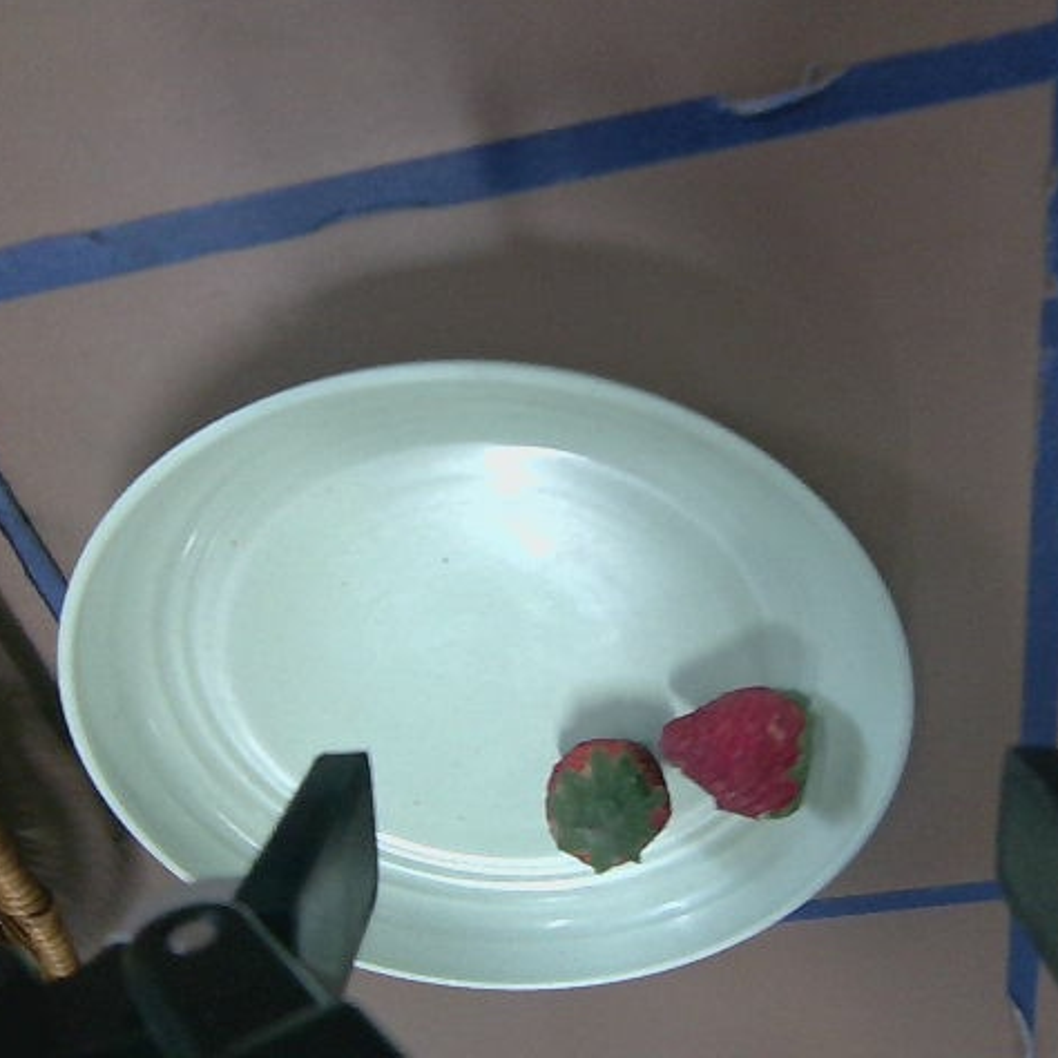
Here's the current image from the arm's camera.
**Question:** Before I do anything, I need to know how wide the strawberry at (742, 746) is. Give it in centimetres. A rough figure will do. Tell me briefly.
**Answer:** About 4 cm across.

**Question:** what is distance of the strawberry at (742, 746) to the camera
Give it in centimetres. A rough figure will do. Answer in a sentence.
**Answer:** I'd estimate 25 cm.

